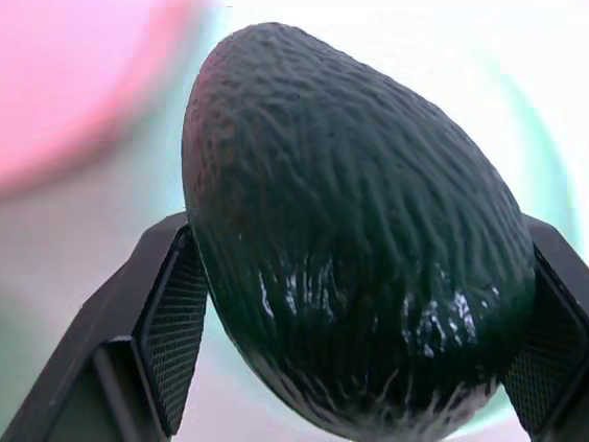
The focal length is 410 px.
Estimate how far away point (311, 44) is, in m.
0.084
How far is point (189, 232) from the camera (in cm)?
8.0
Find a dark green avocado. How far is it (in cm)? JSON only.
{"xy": [352, 234], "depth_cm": 5.5}
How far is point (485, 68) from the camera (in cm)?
21.0
